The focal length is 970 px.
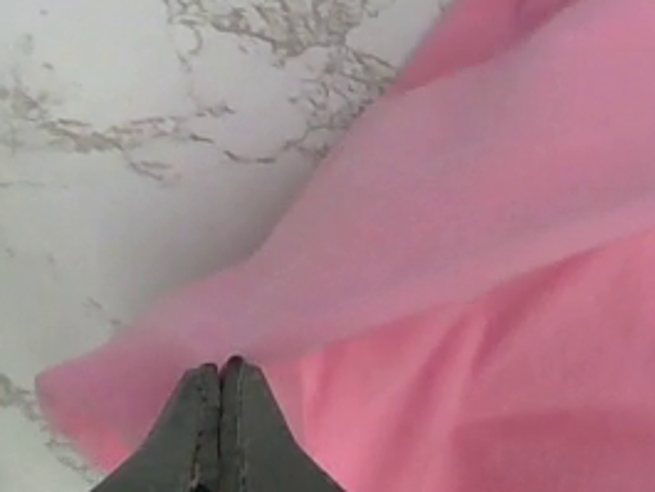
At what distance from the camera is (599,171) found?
0.861 ft

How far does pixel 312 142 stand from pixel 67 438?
13.0cm

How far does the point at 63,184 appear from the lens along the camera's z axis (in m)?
0.326

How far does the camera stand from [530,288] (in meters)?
0.295

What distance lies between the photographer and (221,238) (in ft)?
1.040

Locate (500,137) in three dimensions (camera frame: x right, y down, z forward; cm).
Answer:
(4.5, -2.9, 26.5)

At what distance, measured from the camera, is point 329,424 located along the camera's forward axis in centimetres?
29.9

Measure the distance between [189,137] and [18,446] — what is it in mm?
126

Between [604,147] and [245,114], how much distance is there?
0.112 meters

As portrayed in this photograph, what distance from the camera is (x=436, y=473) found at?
300 mm

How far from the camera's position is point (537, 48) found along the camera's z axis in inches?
10.68

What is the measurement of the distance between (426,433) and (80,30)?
174 millimetres

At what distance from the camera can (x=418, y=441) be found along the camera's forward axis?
0.298 meters

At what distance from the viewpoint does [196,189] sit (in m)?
0.318

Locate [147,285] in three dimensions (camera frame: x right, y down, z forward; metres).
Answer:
(-0.061, 0.013, 0.322)

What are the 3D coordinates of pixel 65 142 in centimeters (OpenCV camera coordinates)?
(-9.0, -3.5, 32.5)
